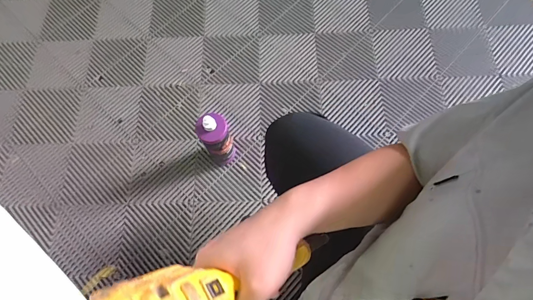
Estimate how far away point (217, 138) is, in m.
0.856
